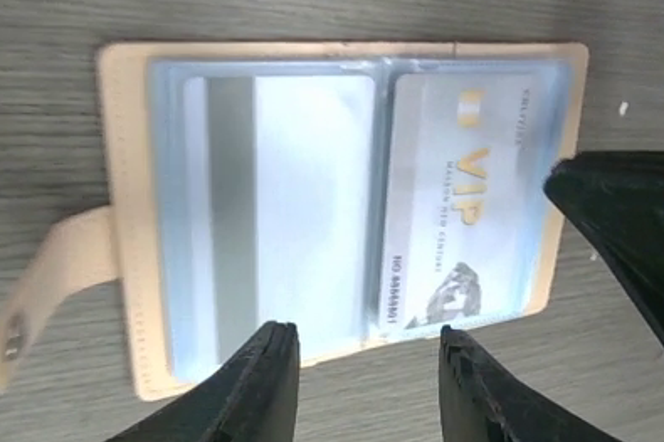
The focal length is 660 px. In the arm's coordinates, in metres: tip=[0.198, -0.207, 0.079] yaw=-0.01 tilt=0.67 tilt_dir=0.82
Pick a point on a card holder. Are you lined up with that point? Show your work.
Card holder: at (340, 189)
Going straight down, the gripper lands at: (275, 253)
Gap right in the picture ≈ 0.021 m
Gap up in the picture ≈ 0.017 m
Picture right, in the arm's axes = (cos(yaw), sin(yaw)) = (cos(-0.01), sin(-0.01)) = (1.000, -0.010)
Picture up, in the arm's axes = (-sin(yaw), cos(yaw)) = (0.010, 1.000)
Move = gap right * picture right + gap up * picture up = 0.021 * (1.000, -0.010) + 0.017 * (0.010, 1.000) = (0.021, 0.017) m
Target = tip + move = (0.198, -0.207) + (0.021, 0.017) = (0.219, -0.190) m
Length of the move = sqrt(0.021^2 + 0.017^2) = 0.027 m
Lined up (within 0.02 m)? 0.027 >= 0.02, so no
